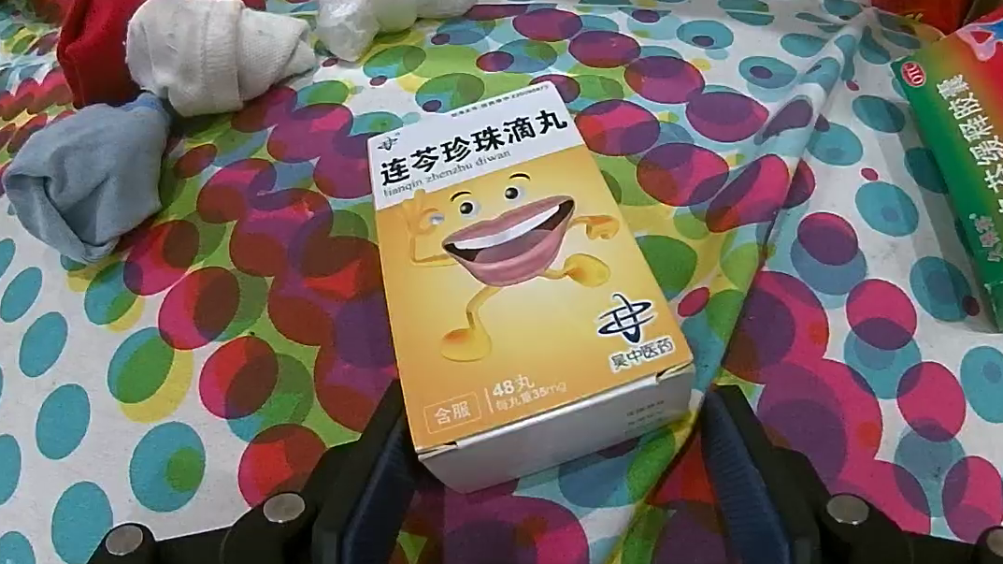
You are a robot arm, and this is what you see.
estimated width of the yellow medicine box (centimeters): 5
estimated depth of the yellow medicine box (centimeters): 10
